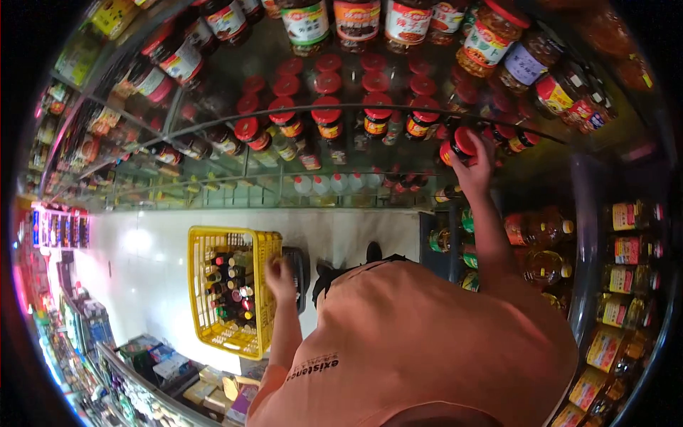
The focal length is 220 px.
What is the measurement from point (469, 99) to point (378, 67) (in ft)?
0.865

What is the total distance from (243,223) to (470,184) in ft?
5.250

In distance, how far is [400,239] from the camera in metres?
1.528

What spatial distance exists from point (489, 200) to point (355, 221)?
3.864ft

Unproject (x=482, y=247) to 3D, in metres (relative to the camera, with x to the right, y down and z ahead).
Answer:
(0.276, 0.063, 0.392)

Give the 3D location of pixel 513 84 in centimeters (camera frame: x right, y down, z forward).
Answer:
(25.6, -20.7, 21.9)

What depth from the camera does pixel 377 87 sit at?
1.422 feet

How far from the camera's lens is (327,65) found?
447 mm

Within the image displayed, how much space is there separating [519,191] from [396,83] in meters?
0.491

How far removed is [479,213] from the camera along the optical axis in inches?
15.68

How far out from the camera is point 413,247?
152.3cm

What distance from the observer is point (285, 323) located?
474mm

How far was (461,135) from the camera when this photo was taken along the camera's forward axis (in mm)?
377

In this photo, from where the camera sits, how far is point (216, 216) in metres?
1.572

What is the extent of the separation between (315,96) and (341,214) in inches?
43.67

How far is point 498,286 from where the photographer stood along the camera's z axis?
0.968 ft

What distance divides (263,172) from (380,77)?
660 mm

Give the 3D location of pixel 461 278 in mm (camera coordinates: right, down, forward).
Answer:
(532, 291, 919)
